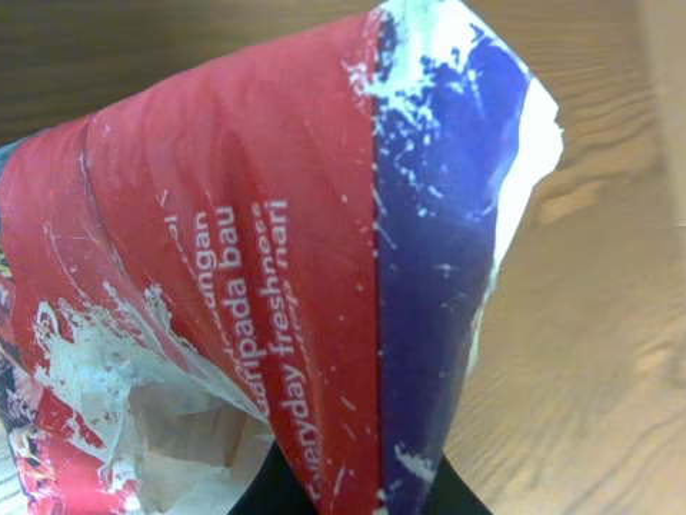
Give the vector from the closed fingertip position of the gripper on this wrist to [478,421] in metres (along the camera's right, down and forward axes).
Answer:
(0.089, 0.073, 0.209)

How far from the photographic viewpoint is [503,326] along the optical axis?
32.6 cm

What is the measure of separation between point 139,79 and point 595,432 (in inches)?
16.63

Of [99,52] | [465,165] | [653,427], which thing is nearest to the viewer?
[465,165]

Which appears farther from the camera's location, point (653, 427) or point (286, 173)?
point (653, 427)

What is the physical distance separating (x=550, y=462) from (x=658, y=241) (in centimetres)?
28.1

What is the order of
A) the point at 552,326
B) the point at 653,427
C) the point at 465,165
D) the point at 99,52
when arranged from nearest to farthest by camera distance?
the point at 465,165
the point at 99,52
the point at 552,326
the point at 653,427

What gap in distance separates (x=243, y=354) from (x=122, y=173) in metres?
0.036

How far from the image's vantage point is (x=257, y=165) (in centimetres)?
6.3

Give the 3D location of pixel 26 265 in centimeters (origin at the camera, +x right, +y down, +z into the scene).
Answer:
(-6.5, 0.2, 9.4)

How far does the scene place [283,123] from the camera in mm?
62

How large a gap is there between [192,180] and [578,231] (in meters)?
0.393

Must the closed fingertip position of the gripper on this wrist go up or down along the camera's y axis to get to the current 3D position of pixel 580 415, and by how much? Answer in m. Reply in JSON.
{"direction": "down", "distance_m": 0.095}

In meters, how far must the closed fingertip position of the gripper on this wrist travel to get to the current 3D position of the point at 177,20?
0.192

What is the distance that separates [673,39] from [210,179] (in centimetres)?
60.1

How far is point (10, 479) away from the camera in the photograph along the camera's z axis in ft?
0.526

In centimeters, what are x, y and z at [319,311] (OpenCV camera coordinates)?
(-0.3, 0.7, 6.2)

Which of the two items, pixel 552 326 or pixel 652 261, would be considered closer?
pixel 552 326

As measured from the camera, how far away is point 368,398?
0.062 m

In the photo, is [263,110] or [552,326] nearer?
[263,110]

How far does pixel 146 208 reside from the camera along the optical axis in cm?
7.3

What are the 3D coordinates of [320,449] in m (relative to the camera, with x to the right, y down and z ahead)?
(-0.003, 0.027, 0.065)

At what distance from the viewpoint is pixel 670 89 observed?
19.63 inches

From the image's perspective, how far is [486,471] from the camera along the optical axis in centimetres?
30.7

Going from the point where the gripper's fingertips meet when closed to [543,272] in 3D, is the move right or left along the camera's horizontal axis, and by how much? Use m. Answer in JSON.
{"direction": "right", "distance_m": 0.156}

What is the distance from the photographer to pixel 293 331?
64 millimetres

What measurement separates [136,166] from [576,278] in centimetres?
38.8
